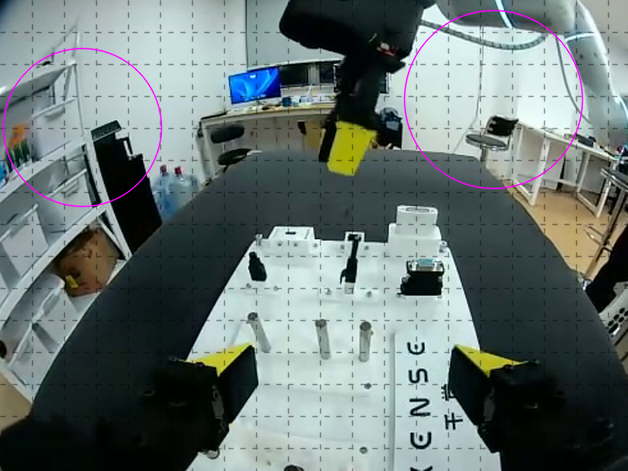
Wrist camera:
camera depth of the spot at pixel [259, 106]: 104.3 inches
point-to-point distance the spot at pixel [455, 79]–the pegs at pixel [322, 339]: 120.5 inches
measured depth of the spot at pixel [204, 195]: 21.9 inches
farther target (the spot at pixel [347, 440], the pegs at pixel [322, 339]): the pegs at pixel [322, 339]
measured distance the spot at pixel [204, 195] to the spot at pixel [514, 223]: 23.9 inches
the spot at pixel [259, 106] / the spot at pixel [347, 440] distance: 118.2 inches
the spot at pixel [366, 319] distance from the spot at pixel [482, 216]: 11.4 inches
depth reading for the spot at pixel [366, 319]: 9.1 inches
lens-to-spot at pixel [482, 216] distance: 14.8 inches
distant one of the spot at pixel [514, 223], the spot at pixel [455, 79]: the spot at pixel [455, 79]
